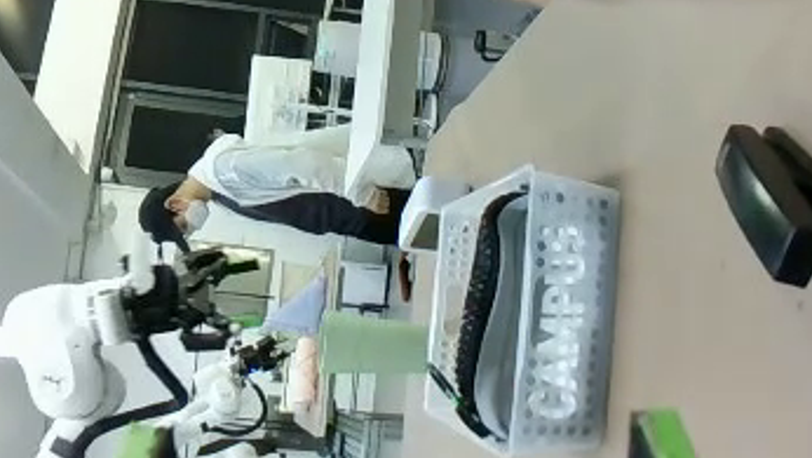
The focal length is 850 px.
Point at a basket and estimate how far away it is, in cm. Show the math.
Position in the image: (569, 292)
Endpoints: (510, 454), (535, 169)
Size in pixels = sqrt((535 - 510)**2 + (454 - 169)**2) = 286 px
Physical size ~ 20.3 cm
Depth = focal length * physical size / size in pixels = 850 * 20.3 / 286 = 60.3 cm
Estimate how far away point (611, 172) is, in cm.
63.5
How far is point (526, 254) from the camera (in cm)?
58.7
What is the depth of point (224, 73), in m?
5.96
